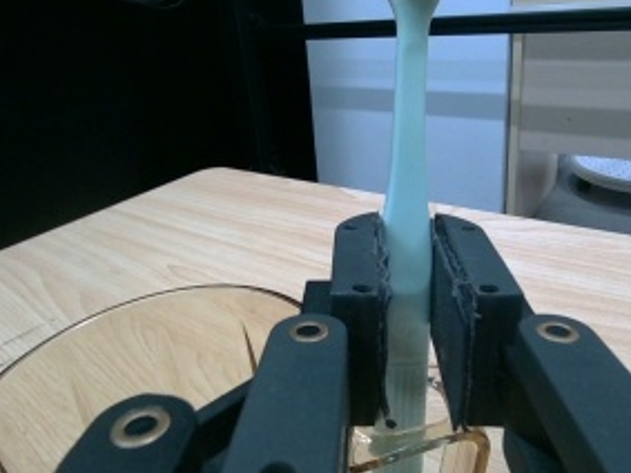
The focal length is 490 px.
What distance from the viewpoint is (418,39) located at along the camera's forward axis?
9.3 centimetres

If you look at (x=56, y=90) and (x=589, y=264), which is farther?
(x=56, y=90)

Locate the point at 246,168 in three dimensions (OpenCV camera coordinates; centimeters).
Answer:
(-22.4, -22.7, 164.1)

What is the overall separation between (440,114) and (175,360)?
1.42 metres

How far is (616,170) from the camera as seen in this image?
1677mm

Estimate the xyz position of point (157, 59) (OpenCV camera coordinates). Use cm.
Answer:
(-43.0, -48.8, 136.8)

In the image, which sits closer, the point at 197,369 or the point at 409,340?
the point at 409,340

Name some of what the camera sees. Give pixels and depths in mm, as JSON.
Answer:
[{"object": "toothbrush", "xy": [406, 181], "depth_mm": 97}]

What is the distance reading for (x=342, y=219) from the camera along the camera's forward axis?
1.347 ft

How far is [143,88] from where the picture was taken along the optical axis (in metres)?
1.36

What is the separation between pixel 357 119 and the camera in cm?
165.0

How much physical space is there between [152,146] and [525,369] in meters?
1.46

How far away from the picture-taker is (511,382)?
0.238 feet

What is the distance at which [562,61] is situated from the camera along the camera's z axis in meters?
1.20

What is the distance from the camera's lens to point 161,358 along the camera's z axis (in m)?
0.14

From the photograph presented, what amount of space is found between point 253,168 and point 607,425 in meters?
1.61

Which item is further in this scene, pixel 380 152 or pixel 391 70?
pixel 380 152

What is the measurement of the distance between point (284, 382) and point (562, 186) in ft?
6.67
